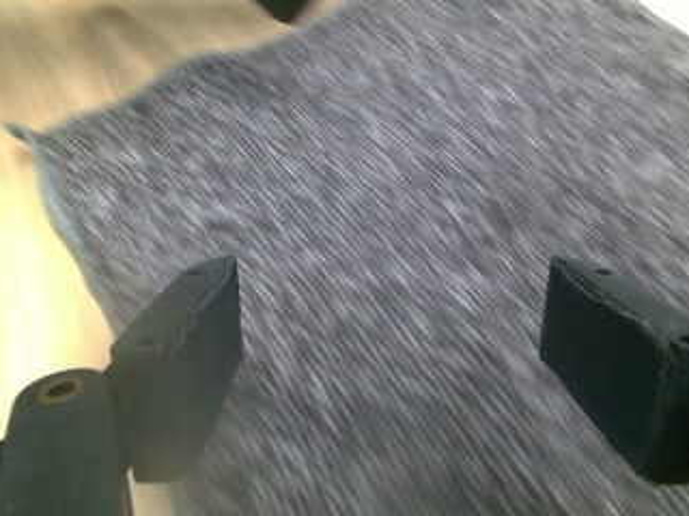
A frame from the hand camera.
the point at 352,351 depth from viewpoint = 13.7 cm
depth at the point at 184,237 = 16.4 cm
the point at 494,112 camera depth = 19.2 cm
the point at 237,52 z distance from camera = 22.5 cm
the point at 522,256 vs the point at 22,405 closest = the point at 22,405
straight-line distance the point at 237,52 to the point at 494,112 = 12.4 cm
